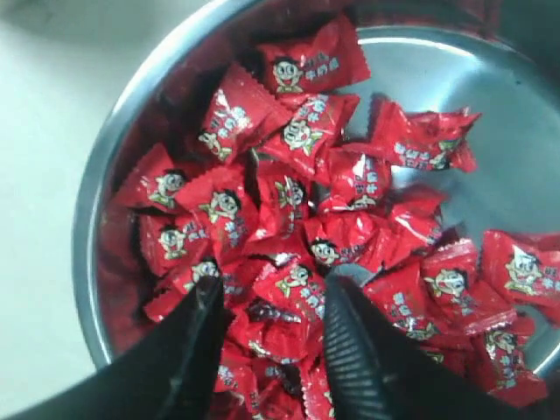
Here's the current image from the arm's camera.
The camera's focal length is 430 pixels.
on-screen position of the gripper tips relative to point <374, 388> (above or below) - Above.
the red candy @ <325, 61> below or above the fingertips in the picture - Above.
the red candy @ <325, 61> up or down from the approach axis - Up.
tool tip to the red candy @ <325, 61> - 9.0 cm.
